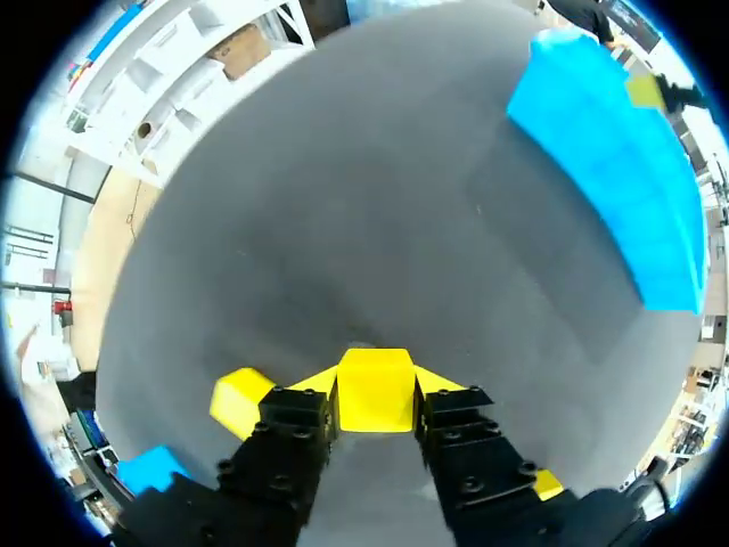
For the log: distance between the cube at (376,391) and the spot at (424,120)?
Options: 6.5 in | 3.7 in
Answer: 6.5 in
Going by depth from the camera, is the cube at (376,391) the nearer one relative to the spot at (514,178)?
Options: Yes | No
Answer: Yes
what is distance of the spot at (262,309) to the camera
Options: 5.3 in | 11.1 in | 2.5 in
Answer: 5.3 in
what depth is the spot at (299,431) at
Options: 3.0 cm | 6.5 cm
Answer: 6.5 cm
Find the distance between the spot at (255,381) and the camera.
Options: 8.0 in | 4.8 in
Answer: 4.8 in
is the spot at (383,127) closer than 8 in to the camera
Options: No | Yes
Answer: Yes
